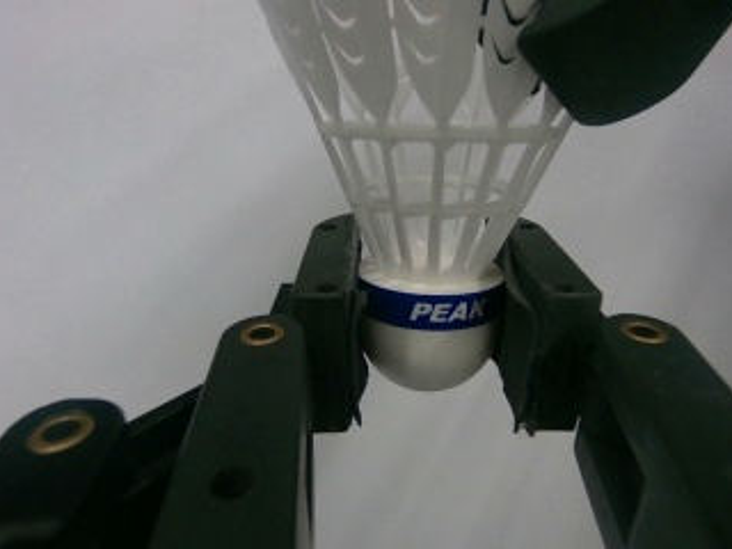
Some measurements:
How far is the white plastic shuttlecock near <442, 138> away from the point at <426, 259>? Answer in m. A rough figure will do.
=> Around 0.02 metres, point to point.
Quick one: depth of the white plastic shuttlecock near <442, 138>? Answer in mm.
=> It's 68 millimetres away.
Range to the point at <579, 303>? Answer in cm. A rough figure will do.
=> Maybe 8 centimetres.
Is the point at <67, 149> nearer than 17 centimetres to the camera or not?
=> No.
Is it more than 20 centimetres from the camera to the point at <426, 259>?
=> No.
